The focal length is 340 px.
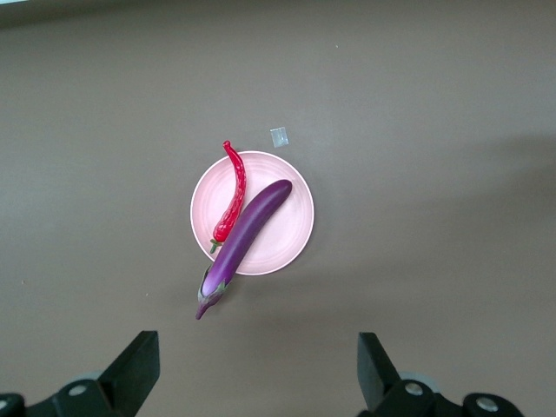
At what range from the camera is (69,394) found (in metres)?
0.10

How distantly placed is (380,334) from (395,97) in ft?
1.26

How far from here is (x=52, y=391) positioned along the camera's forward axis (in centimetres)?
58.9

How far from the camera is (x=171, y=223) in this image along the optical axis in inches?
22.28

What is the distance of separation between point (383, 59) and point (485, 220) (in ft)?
1.00

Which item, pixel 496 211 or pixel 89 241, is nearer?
pixel 496 211

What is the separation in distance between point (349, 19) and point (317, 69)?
9.4 centimetres

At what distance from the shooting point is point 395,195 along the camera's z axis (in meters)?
0.54

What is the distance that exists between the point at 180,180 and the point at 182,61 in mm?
197

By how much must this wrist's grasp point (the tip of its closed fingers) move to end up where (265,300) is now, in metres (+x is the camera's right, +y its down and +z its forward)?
(-0.015, 0.084, 0.397)

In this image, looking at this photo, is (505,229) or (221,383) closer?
(505,229)

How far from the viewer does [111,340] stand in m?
0.58

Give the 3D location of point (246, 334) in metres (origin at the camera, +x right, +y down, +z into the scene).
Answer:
(-0.058, 0.205, 0.566)

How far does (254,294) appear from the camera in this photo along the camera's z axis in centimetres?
56.2

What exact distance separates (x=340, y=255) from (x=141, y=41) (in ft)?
1.60

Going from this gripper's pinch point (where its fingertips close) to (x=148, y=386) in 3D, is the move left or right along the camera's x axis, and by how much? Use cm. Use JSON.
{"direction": "left", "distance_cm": 4.5}

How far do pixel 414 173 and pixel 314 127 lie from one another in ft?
0.59

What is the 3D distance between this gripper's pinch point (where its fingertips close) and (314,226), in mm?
396

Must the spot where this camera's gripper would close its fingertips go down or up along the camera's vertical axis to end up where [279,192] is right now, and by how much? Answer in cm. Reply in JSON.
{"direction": "up", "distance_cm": 9.3}

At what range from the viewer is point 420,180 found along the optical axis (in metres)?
0.54

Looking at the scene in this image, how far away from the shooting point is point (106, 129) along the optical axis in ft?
1.86

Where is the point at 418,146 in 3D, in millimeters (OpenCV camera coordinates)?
(221, -106, 539)

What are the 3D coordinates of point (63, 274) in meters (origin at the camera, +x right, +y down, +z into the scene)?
(-0.377, 0.109, 0.580)

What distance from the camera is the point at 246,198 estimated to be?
548 millimetres
